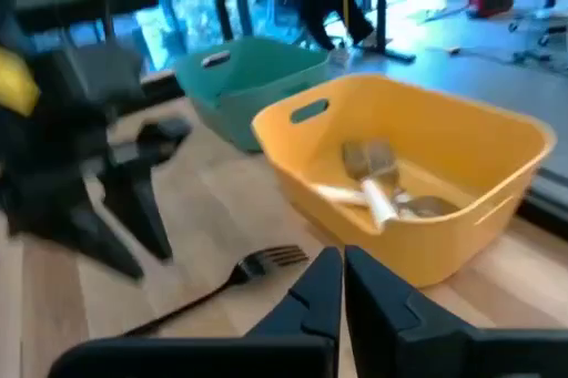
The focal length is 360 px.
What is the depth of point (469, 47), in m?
2.995
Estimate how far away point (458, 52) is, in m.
2.949
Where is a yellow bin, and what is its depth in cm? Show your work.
Location: (472, 147)
Opposite edges: (294, 95), (507, 221)
Apparent size = √((507 − 294)² + (221 − 95)²) = 247 px
Physical size ≈ 20.7 cm
Distance = focal length × physical size ÷ apparent size = 360 × 20.7 ÷ 247 = 30.2 cm
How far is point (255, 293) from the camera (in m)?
0.262
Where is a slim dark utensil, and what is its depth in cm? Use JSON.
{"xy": [276, 256], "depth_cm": 28.7}
